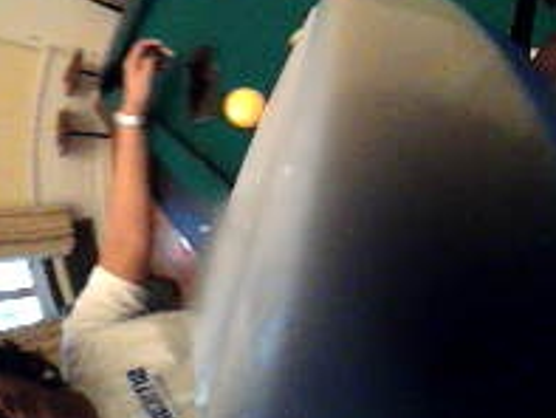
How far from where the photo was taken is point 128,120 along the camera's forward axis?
1.078 ft

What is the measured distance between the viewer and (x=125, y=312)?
0.365 m

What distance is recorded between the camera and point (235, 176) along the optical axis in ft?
1.151

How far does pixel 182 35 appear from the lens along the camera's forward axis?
348mm

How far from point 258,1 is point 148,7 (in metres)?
0.437

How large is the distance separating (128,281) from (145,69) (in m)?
0.415

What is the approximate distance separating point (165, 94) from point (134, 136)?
0.439 feet

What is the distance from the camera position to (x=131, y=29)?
0.402 m

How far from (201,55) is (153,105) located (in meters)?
0.185

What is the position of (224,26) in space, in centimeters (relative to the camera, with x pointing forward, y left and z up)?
(30.0, 9.6, 33.0)

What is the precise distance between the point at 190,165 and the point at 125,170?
14.2 centimetres

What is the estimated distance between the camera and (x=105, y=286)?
1.173ft

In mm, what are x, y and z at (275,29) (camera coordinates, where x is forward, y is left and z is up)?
(263, -1, 274)

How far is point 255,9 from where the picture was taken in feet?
0.877

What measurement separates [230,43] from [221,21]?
6.5cm

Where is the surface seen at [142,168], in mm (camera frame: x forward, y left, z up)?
(366, 257, 67)

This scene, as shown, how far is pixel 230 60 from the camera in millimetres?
310

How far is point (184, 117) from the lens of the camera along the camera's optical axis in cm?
37.9
